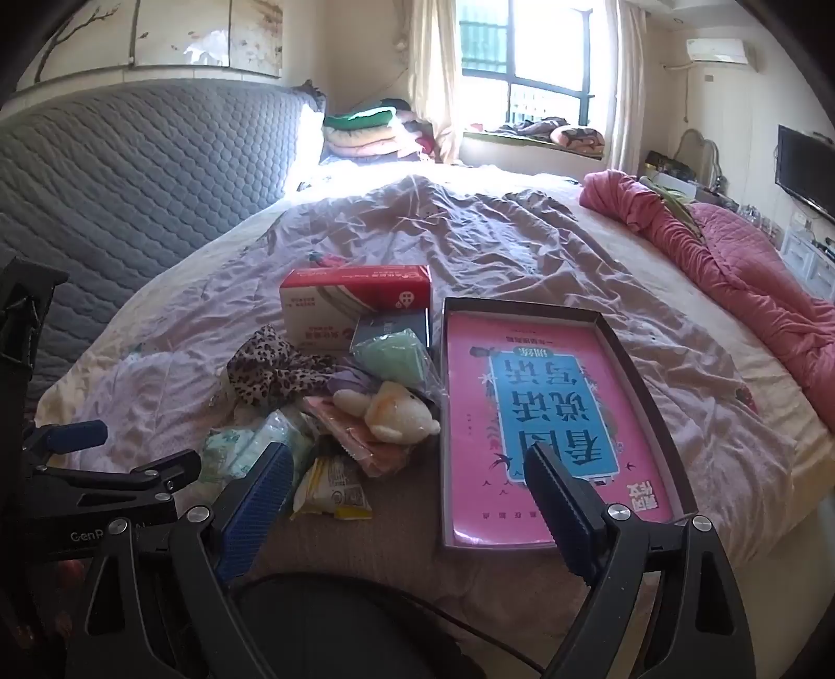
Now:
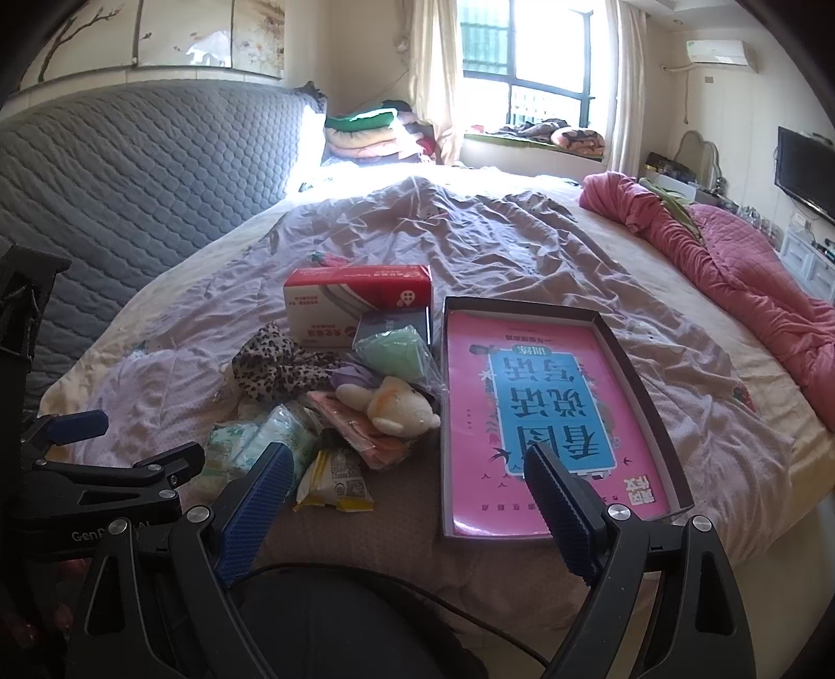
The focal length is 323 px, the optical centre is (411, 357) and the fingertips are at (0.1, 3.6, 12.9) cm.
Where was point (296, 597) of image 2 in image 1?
[293, 608]
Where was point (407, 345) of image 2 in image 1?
[406, 349]
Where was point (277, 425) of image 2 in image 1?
[273, 432]
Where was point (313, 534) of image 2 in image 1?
[309, 543]
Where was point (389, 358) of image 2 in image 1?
[387, 362]
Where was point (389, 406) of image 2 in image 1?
[387, 413]
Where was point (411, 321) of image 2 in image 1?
[410, 323]
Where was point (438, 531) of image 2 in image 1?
[438, 540]
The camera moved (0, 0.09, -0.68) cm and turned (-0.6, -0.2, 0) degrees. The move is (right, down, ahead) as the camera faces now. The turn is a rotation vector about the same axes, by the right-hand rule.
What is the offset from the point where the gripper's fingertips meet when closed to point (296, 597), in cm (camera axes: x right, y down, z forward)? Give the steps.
Same point in image 1: (293, 608)
Lens distortion: too large to triangulate
Depth ≈ 15.6 cm
Right of the camera ≈ -7.4 cm
Down from the camera ≈ 15.4 cm
Offset = (right, down, depth) − fingertips = (-7.4, 15.4, 15.6) − (0.1, 3.6, 12.9) = (-7.5, 11.8, 2.7) cm
Is that point where the fingertips would close? no
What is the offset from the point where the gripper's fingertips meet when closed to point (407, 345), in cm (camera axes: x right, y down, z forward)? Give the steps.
Same point in image 1: (406, 349)
Lens distortion: small
Without the rotation = (406, 349) rotated by (0.6, 0.2, 0) degrees = (407, 346)
Disparity in y = 346 − 345 = 1 px, too small to triangulate
Depth ≈ 25.0 cm
Right of the camera = (x − centre x) × depth / focal length = (407 − 411) × 25.0 / 323 = -0.3 cm
Down from the camera = (y − centre y) × depth / focal length = (345 − 357) × 25.0 / 323 = -0.9 cm
Offset = (right, down, depth) − fingertips = (-0.3, -0.9, 25.0) − (0.1, 3.6, 12.9) = (-0.4, -4.5, 12.1) cm
Is that point where the fingertips would close? no
